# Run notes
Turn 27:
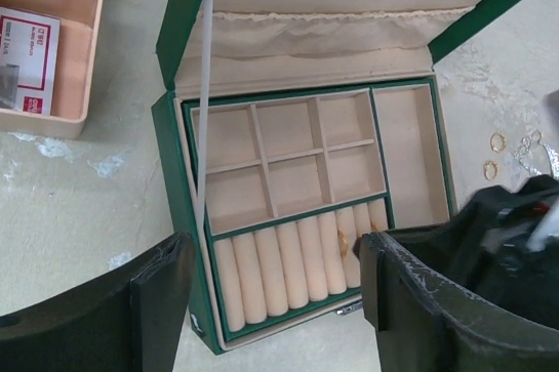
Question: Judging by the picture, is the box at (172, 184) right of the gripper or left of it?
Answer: Left.

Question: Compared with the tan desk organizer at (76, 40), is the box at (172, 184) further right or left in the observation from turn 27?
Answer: Right.

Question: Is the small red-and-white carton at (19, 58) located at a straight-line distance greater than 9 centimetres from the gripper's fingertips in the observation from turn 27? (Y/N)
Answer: Y.

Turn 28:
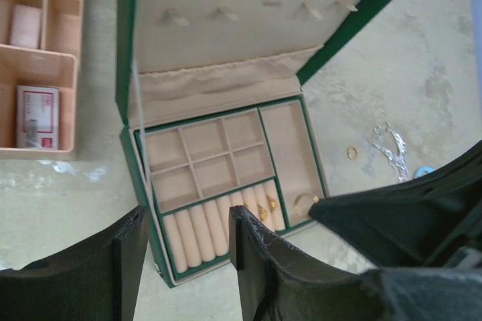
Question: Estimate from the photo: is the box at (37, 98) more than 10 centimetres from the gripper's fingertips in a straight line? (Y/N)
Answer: Y.

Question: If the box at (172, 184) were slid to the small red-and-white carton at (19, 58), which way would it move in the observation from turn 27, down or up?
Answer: Up.

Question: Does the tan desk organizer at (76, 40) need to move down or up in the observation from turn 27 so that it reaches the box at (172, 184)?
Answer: Down.

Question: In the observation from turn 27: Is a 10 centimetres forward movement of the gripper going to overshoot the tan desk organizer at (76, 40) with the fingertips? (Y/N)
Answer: N.

